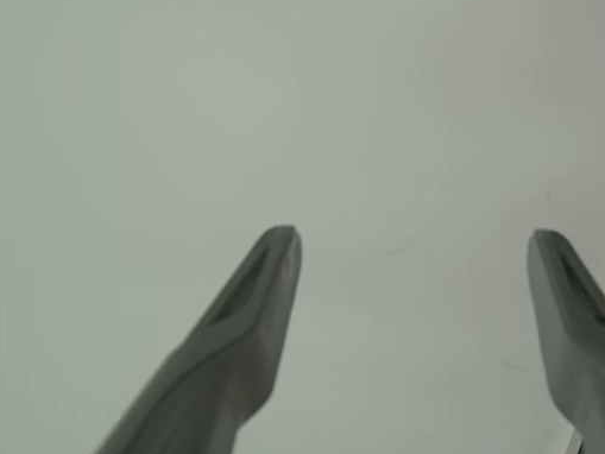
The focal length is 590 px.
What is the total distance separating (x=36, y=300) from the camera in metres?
0.711

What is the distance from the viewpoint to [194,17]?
53.8cm

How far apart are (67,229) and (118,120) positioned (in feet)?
0.462

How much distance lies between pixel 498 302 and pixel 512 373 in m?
0.143

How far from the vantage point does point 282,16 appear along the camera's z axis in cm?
53.5

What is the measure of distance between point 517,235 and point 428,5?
0.976ft

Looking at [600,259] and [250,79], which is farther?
[600,259]

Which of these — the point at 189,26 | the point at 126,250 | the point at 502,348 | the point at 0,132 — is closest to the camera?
the point at 189,26

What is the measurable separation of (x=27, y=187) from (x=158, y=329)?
216 millimetres

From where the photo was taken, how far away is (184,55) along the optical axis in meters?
0.557

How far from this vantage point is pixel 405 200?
0.640 meters

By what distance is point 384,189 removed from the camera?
63.3 cm

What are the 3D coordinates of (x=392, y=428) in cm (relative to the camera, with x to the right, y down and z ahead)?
(13.1, 29.5, 85.0)

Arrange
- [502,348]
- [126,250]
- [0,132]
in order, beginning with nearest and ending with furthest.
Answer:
[0,132] → [126,250] → [502,348]

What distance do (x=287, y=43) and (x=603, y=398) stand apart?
518mm

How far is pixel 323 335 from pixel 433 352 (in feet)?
0.497

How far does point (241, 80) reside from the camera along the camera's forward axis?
569 millimetres

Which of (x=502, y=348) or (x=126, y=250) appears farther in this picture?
(x=502, y=348)

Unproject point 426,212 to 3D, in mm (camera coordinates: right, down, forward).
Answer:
(139, -17, 649)

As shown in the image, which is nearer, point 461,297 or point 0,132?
point 0,132

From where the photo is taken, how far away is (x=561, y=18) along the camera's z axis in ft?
1.731

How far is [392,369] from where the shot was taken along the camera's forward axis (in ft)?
2.572

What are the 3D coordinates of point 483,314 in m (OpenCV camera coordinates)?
(0.233, 0.115, 0.734)
